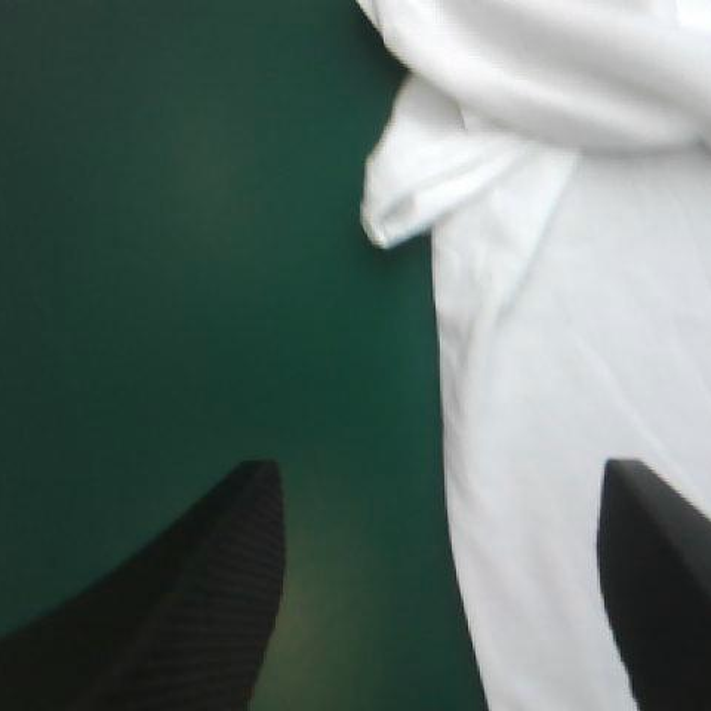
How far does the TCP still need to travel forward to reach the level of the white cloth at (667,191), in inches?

Roughly 8.5 inches ahead of the tips.

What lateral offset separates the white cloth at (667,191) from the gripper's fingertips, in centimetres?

Just about 10.0 centimetres to the right.

